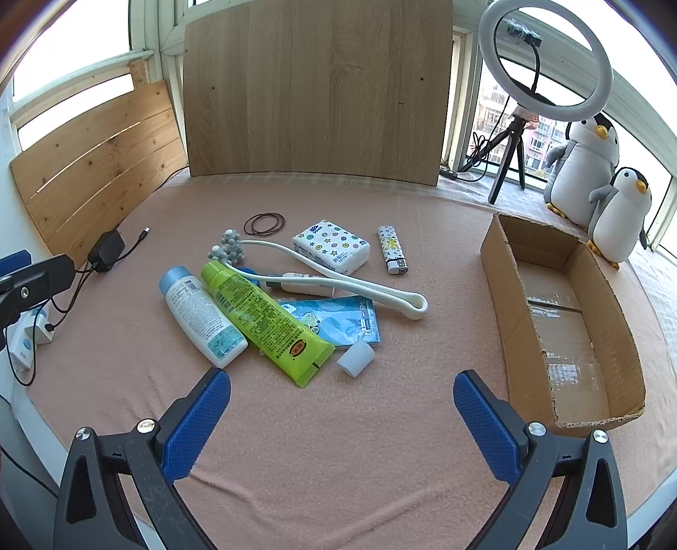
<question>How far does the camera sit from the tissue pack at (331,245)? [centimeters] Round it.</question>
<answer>29 cm</answer>
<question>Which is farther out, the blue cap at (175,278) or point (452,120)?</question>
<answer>point (452,120)</answer>
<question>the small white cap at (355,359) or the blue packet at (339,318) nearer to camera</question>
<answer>the small white cap</answer>
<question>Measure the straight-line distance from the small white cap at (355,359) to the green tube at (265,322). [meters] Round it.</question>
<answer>0.09 m</answer>
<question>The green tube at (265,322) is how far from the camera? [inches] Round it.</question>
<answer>9 in</answer>
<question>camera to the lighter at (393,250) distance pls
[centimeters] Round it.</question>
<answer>31 cm</answer>
